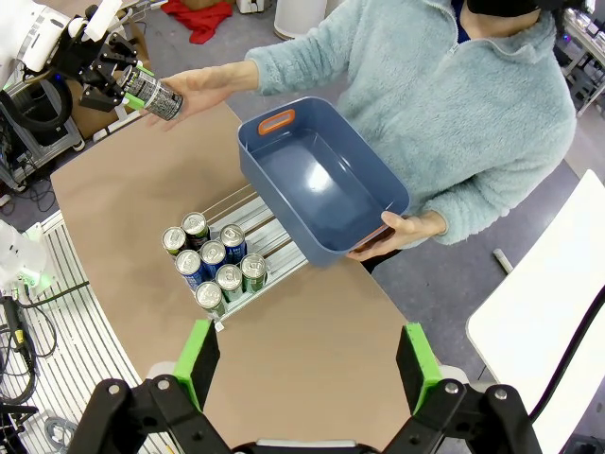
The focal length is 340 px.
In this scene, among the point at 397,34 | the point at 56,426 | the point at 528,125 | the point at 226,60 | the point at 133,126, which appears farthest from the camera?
the point at 226,60

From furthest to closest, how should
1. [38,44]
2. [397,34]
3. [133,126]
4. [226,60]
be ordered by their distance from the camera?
[226,60], [133,126], [397,34], [38,44]

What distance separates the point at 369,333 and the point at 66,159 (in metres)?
2.064

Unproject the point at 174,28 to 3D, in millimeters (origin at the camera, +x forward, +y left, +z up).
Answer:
(2395, 1081, 1744)

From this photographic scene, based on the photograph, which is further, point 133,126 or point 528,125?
point 133,126

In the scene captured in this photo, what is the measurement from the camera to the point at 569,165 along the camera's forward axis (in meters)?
2.401

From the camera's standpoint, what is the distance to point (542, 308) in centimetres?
86.1

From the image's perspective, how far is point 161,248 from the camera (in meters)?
0.795

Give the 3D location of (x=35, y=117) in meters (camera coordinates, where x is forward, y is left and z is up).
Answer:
(1.637, 1.730, 0.755)

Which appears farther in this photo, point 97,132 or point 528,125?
point 97,132

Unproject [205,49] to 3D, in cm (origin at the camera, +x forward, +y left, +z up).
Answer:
(229.7, 74.0, 142.1)

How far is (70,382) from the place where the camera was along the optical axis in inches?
29.07

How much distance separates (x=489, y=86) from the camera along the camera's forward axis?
467 millimetres

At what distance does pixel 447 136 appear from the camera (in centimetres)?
56.5

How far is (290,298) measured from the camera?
2.579 feet

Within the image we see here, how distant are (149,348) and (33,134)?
1740 mm

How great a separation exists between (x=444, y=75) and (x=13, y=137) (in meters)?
2.192

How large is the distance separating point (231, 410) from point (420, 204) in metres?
0.625

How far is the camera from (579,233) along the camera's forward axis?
0.991m

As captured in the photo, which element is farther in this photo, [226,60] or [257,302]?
[226,60]

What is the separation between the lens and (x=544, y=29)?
0.360 meters

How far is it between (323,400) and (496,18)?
0.814 m

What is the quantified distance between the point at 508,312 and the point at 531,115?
620 mm
